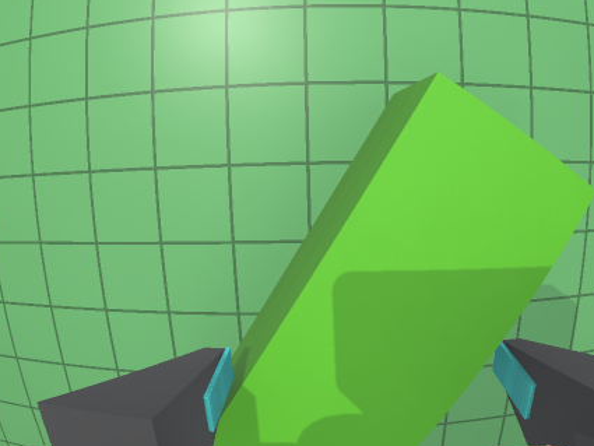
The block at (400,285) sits 11 centimeters from the camera.
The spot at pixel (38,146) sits 17 centimeters from the camera.
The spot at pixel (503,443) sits 19 centimeters from the camera.
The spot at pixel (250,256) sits 17 centimeters from the camera.
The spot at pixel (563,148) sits 16 centimeters from the camera.
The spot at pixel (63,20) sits 16 centimeters from the camera.
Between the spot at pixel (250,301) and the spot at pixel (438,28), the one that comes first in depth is the spot at pixel (438,28).
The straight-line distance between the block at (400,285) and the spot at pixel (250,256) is 8 centimeters.
